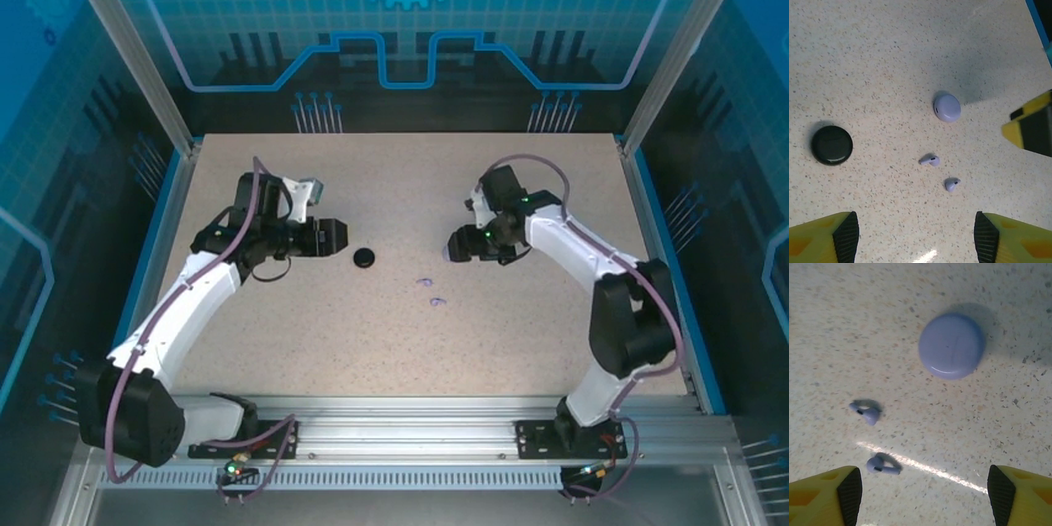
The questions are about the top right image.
Query: Looking at the round black case at pixel (832,145), how wide is it?
Options: 47 millimeters | 32 millimeters
Result: 47 millimeters
Query: Tell me the distance from the viewpoint to the speckled table at pixel (902,47).
Options: 381 millimeters | 174 millimeters
Result: 381 millimeters
Query: How far from the camera would you say the round black case at pixel (832,145) is?
Options: 170 millimeters | 426 millimeters | 269 millimeters
Result: 269 millimeters
